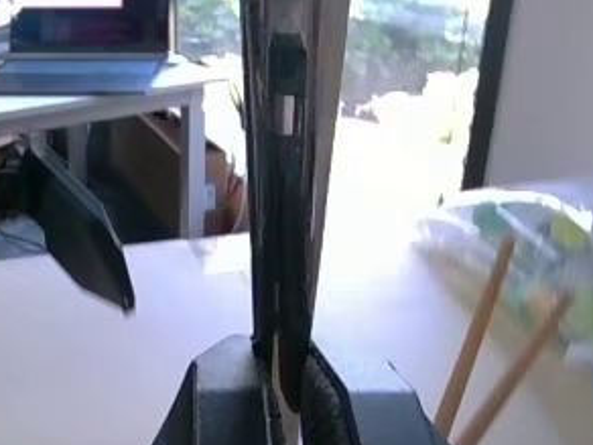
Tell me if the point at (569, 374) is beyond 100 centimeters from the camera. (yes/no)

No

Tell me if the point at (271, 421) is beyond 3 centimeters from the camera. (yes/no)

Yes

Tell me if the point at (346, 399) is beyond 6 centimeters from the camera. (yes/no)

Yes

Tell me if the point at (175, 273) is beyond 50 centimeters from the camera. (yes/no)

Yes

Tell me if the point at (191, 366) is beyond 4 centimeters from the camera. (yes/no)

Yes

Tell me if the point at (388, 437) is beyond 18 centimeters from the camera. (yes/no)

No

